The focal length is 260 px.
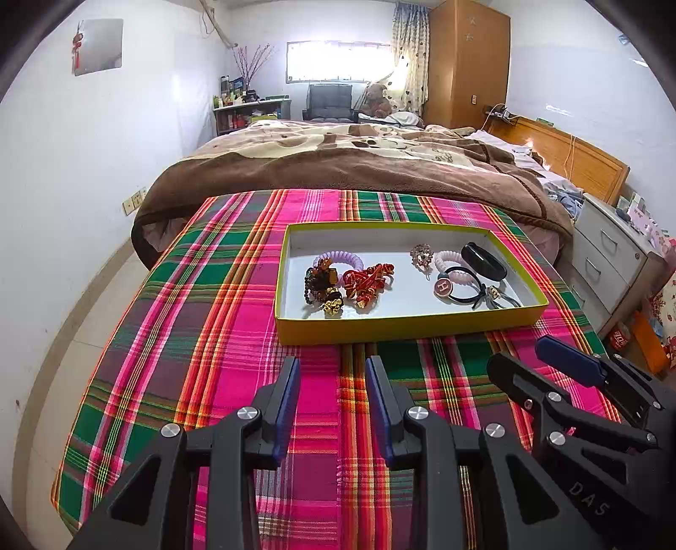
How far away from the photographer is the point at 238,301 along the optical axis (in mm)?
247

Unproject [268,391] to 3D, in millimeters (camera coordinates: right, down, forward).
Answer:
(-26, 37, 93)

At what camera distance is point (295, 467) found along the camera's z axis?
0.14 meters

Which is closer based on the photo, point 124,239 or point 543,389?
point 543,389

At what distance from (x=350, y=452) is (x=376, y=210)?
35.0cm

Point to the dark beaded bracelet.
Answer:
(319, 288)

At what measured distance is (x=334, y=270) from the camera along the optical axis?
24.6 cm

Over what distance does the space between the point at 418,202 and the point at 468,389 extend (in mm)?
358

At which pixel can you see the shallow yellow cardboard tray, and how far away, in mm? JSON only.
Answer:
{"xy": [406, 328], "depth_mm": 205}

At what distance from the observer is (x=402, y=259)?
300 millimetres

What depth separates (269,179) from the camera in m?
0.69

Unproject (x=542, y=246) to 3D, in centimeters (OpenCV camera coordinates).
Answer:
(79.8, -18.9, 75.0)

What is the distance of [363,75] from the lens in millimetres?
2054

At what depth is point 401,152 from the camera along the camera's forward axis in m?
0.94

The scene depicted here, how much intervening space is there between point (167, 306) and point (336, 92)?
9.320 ft

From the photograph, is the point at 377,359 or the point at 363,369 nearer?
the point at 377,359

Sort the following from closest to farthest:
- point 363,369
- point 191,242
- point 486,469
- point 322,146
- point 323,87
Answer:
point 486,469, point 363,369, point 191,242, point 322,146, point 323,87

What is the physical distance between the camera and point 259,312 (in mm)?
238

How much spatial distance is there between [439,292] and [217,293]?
23.2cm
